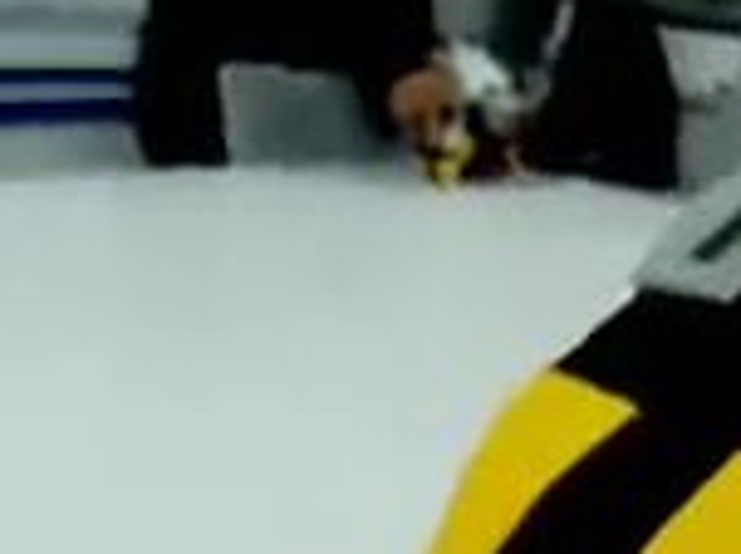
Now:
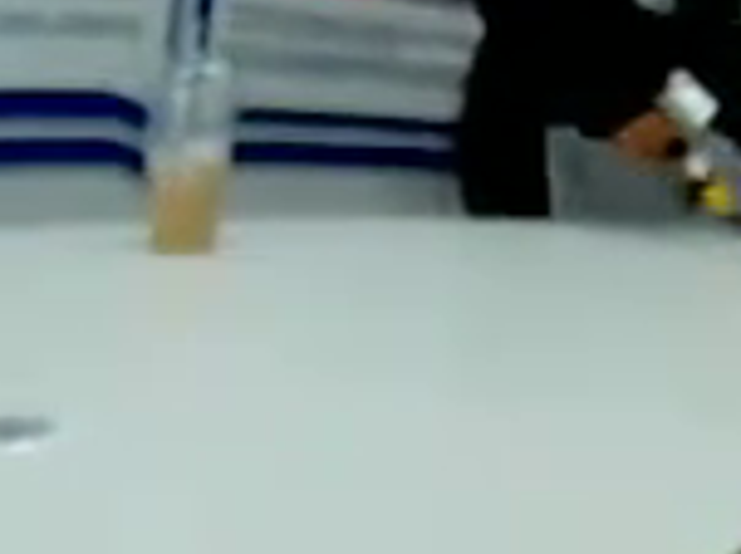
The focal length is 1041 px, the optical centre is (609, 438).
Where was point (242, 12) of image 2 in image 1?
out of view
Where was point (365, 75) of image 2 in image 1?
[45, 26]
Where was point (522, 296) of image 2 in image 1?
[180, 256]
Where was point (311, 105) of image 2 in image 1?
out of view
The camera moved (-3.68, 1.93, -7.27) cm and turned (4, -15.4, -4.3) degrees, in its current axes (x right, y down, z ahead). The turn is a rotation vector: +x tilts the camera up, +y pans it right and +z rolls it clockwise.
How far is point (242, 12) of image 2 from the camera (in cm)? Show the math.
In image 1: out of view, so can't triangulate
Depth by eye ≈ 216.4 cm
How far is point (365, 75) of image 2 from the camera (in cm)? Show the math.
In image 1: (45, 26)
Lens distortion: too large to triangulate
Depth by eye ≈ 248.3 cm
